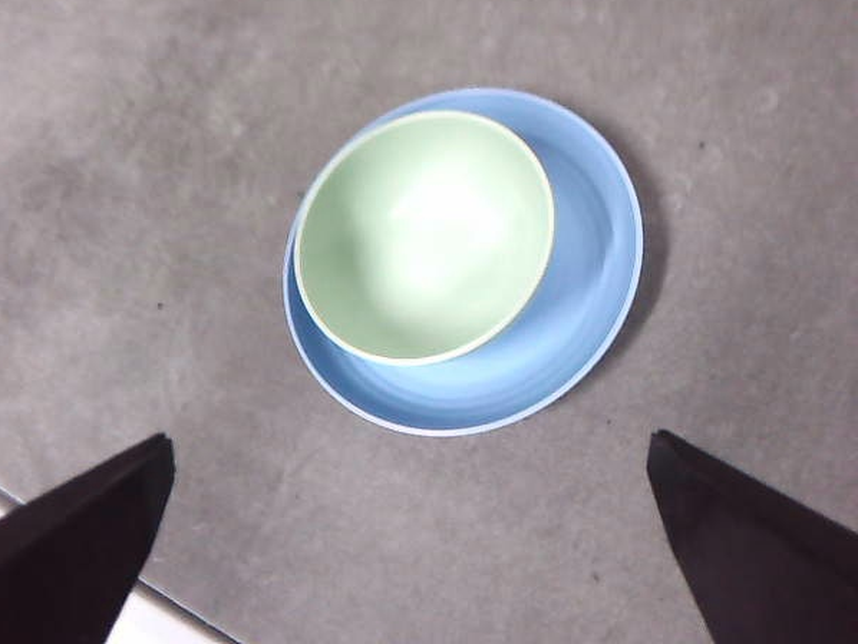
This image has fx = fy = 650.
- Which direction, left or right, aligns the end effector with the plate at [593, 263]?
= right
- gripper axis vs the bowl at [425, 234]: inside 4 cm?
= Yep.
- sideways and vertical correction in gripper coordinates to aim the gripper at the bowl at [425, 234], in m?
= right 0.008, then down 0.028
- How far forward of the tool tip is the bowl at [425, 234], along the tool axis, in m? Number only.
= 0.253
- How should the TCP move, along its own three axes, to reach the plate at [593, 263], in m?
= right 0.098, then down 0.036, then forward 0.226
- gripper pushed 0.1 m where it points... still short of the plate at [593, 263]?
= Yep.
